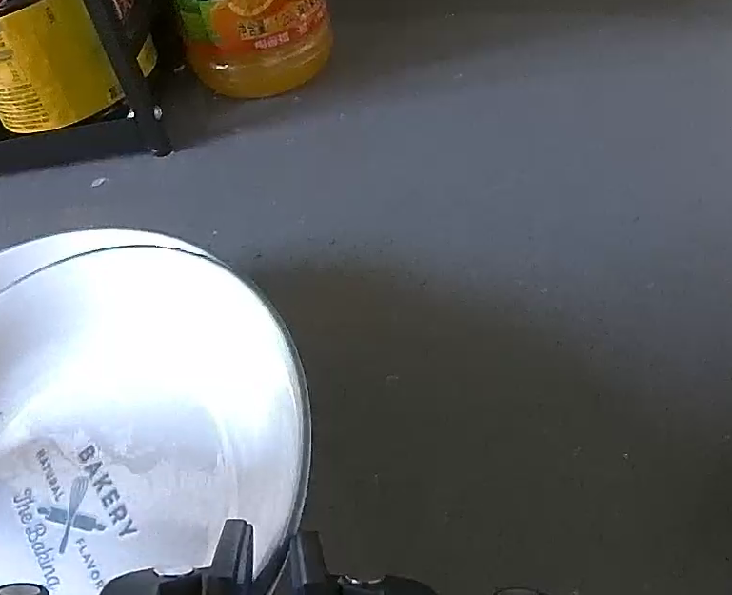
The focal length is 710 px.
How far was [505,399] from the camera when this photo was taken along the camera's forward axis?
24.6 cm

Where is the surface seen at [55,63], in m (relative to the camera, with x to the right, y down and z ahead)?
(-0.148, -0.119, 0.309)

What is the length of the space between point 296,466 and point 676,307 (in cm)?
18.5

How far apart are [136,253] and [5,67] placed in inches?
7.52

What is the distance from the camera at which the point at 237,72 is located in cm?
35.3

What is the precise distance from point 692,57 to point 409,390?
0.879ft

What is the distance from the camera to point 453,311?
27.1 cm

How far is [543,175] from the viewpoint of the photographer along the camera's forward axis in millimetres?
310

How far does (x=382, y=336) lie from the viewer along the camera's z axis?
0.267 m

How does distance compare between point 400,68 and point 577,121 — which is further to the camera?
point 400,68

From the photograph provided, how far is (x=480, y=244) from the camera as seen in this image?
28.9cm

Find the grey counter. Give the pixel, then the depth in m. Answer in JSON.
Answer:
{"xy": [540, 238], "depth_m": 0.288}

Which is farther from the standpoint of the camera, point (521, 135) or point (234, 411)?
point (521, 135)

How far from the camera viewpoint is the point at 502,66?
365 mm

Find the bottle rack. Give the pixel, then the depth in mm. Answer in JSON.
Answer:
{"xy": [113, 44], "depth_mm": 297}

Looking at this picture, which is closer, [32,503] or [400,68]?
[32,503]

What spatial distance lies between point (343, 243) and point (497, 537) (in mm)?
140

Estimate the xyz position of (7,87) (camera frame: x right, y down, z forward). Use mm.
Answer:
(-178, -112, 314)

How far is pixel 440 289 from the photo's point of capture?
277 millimetres
